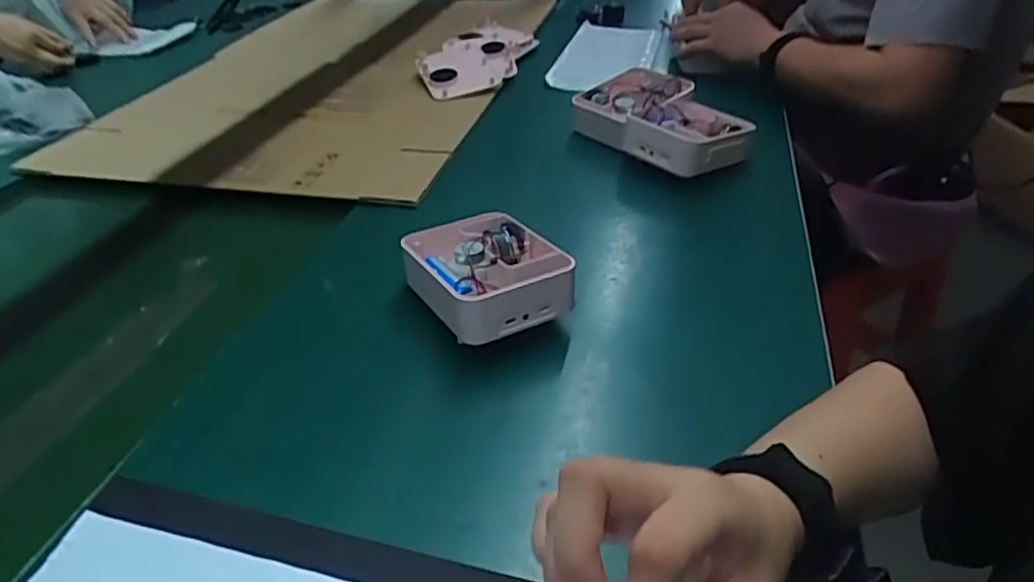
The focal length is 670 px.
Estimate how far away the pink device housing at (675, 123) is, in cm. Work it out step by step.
Edge pixels: (580, 92), (741, 161)
Physical size ≈ 20.6 cm
Size in pixels = √((741 − 580)² + (161 − 92)²) = 175 px
Distance = focal length × physical size ÷ size in pixels = 670 × 20.6 ÷ 175 = 78.9 cm
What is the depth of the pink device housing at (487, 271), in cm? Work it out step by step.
Edge pixels: (405, 272), (575, 272)
Physical size ≈ 13.7 cm
Size in pixels = 575 − 405 = 170 px
Distance = focal length × physical size ÷ size in pixels = 670 × 13.7 ÷ 170 = 54.0 cm
